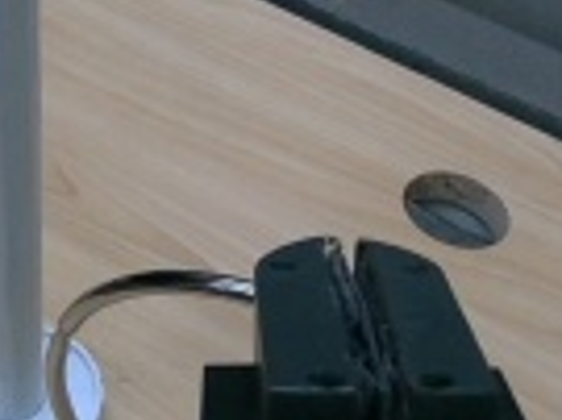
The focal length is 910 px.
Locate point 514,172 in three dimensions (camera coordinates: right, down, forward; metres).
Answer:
(0.111, -0.017, 0.437)

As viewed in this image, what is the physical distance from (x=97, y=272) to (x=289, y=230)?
0.083m

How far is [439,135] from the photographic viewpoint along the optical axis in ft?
1.469

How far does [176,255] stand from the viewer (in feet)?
1.183

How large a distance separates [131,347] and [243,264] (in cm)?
6.1

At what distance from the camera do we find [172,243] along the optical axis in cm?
36.5

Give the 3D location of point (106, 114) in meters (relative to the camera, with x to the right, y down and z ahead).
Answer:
(-0.080, -0.044, 0.416)

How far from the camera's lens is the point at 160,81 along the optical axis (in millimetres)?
440

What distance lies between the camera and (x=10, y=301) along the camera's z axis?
24.1cm

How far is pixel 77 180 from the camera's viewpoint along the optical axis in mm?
381

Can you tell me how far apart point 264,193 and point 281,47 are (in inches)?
4.45

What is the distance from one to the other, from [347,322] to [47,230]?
28.4 cm

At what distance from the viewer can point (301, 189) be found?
1.319ft

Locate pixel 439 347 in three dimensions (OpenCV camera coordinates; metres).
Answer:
(0.015, 0.013, 0.085)

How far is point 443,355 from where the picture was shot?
84 millimetres

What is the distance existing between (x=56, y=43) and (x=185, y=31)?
0.221 feet

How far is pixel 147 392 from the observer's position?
31.2 centimetres
